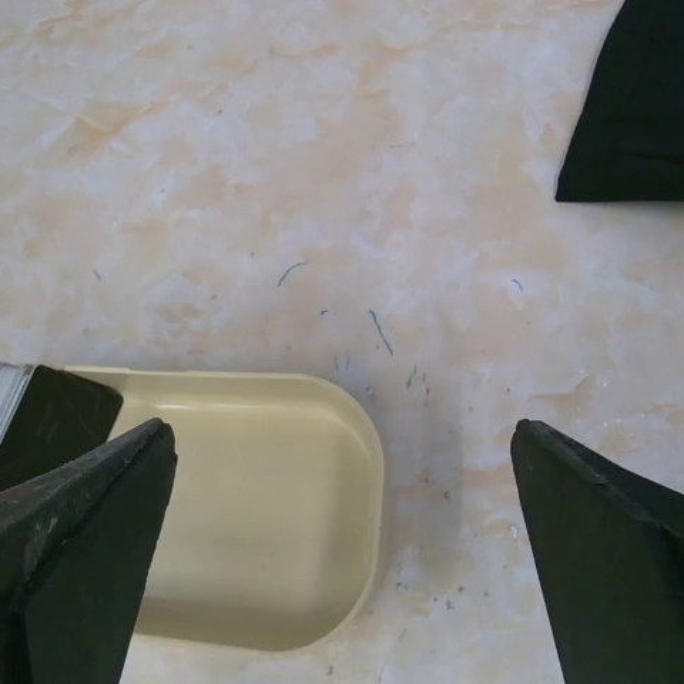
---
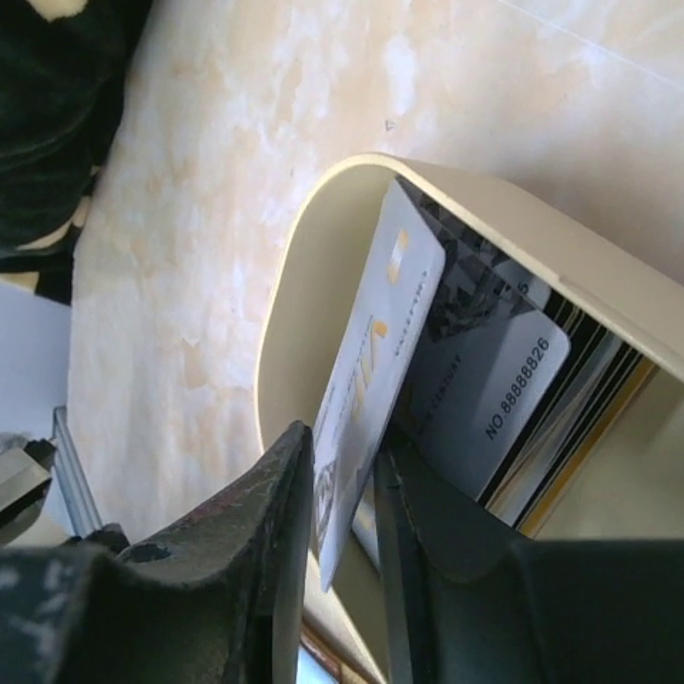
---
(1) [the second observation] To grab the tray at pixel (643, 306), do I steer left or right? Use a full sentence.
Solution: Relative to the end effector, the tray at pixel (643, 306) falls on the right.
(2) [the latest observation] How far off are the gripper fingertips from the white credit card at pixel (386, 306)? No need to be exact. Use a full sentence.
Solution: The straight-line distance between the gripper tips and the white credit card at pixel (386, 306) is 37 mm.
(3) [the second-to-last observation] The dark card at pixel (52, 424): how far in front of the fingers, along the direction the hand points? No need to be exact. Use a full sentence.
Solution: The fingertips would draw level with the dark card at pixel (52, 424) after a forward move of 59 mm.
